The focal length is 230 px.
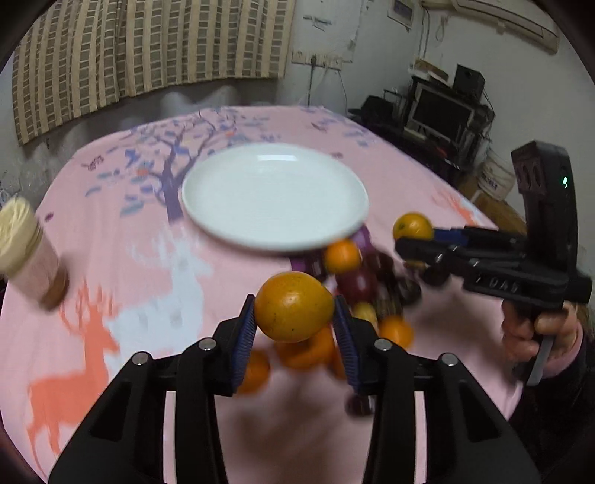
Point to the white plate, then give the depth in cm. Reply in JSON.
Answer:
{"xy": [275, 197], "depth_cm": 32.1}

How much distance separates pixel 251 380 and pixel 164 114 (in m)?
1.17

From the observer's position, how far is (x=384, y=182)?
404mm

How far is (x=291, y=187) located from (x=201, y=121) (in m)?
0.41

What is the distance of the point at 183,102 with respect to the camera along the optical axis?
851 millimetres

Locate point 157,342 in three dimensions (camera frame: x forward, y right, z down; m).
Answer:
(0.163, -0.121, 0.086)

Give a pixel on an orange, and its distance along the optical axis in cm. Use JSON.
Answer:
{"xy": [293, 306], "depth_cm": 10.5}

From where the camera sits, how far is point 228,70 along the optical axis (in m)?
0.81

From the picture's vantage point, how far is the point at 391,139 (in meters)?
1.10

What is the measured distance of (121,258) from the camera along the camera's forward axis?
214mm

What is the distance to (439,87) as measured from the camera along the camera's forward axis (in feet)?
3.28

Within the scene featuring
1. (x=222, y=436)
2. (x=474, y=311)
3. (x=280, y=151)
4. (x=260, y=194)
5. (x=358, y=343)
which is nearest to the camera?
(x=358, y=343)

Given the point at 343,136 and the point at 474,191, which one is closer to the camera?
the point at 343,136

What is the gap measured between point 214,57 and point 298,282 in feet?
3.71

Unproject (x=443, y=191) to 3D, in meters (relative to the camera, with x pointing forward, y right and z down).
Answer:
(0.415, 0.328, -0.118)

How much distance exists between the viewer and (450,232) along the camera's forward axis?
173 mm

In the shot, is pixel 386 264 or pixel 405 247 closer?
pixel 405 247

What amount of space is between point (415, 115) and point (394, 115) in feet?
0.78

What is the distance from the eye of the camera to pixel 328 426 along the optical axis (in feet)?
0.44

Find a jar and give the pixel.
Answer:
[26, 252]
